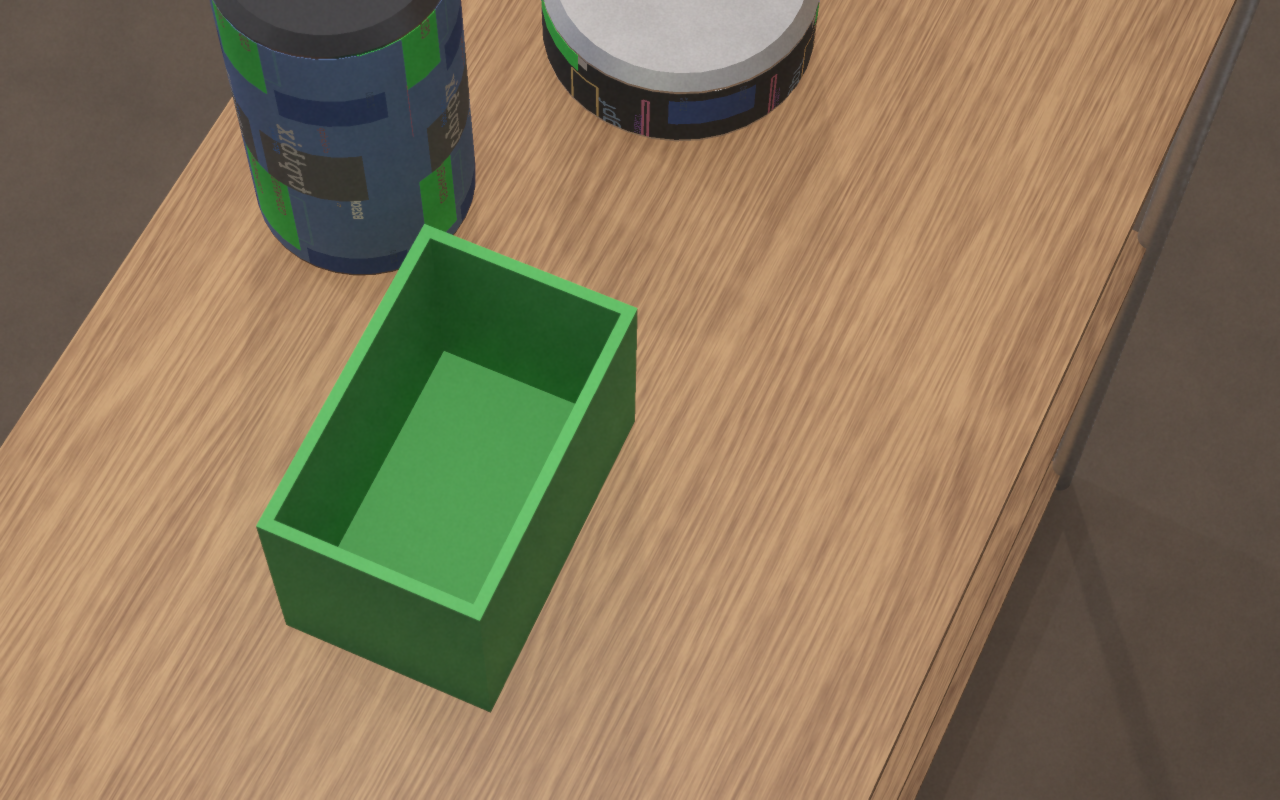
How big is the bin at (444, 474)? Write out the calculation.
Real span ≈ 11.8 cm
Endpoints: (355, 654), (545, 272)
Apparent span = √((545 − 355)² + (654 − 272)²) = 427 px
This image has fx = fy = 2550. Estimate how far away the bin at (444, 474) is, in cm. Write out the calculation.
Depth = focal length × real span / apparent span = 2550 × 11.8 / 427 = 70.5 cm
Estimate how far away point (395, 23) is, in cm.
65.2
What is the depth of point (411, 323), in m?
0.699
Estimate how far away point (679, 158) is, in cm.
77.6
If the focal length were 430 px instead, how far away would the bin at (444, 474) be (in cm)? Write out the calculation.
Depth = focal length × real span / apparent span = 430 × 11.8 / 427 = 11.9 cm
